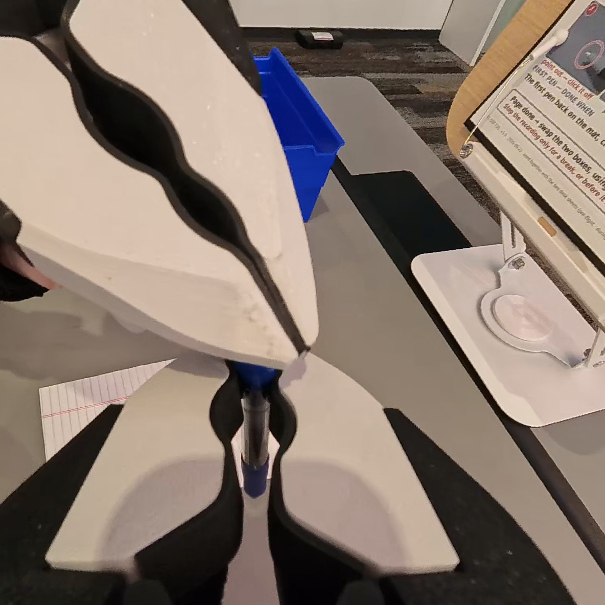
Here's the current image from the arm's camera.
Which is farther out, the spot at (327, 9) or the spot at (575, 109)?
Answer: spot at (327, 9)
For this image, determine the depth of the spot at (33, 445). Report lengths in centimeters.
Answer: 27.9
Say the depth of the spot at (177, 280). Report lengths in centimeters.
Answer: 7.6
